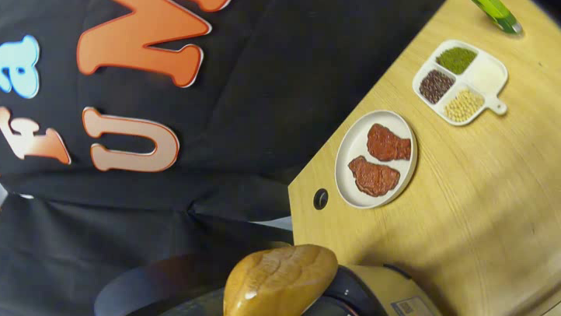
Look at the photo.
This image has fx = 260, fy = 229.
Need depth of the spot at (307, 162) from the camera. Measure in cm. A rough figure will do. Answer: Approximately 83 cm.
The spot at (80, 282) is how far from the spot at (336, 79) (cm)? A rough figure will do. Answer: approx 116 cm
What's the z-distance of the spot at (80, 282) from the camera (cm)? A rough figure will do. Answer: Its depth is about 60 cm.
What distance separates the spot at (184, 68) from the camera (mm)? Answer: It's roughly 506 mm from the lens.
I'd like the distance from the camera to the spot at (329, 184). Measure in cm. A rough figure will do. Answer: 65 cm, roughly.
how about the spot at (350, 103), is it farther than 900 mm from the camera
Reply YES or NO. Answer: NO
